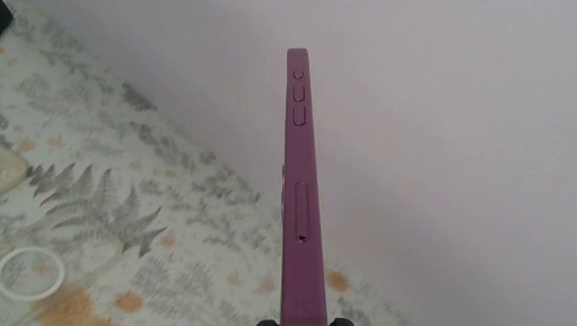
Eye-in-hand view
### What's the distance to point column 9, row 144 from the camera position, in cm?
Depth: 51.4 centimetres.

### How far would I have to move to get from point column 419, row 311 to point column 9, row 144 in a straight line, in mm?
roughly 487 millimetres

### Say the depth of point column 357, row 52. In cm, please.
It's about 46.6 centimetres away.

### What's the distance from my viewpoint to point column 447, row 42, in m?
It's about 0.418 metres away.

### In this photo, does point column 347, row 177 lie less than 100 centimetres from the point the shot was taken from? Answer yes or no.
Yes

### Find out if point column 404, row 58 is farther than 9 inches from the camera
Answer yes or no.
Yes

